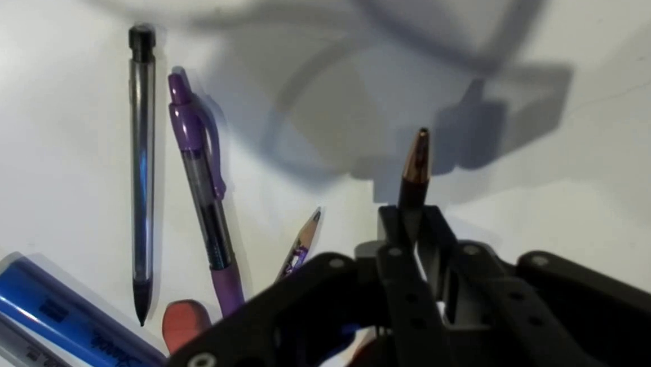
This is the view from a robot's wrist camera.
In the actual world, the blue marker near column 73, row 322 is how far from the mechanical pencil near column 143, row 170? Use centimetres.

8.6 cm.

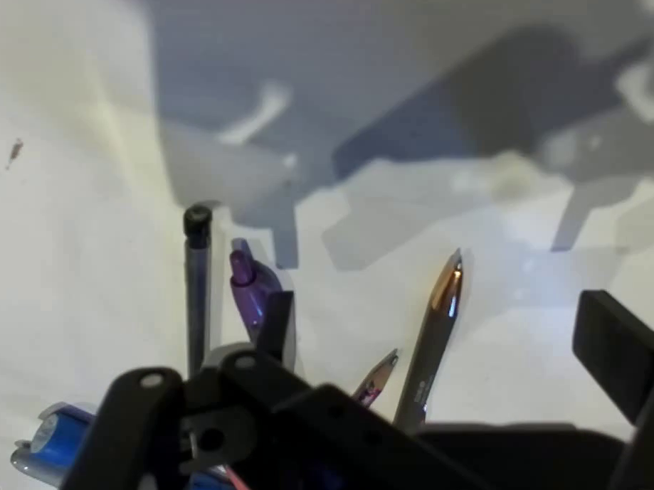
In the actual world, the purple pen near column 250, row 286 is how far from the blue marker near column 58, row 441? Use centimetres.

11.6 cm.

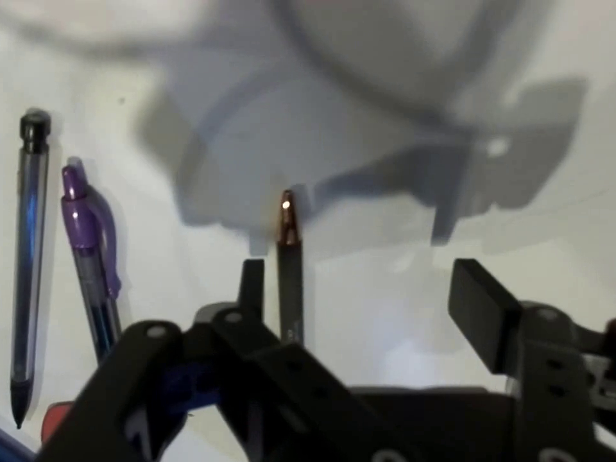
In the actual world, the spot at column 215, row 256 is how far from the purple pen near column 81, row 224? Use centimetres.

5.1 cm.

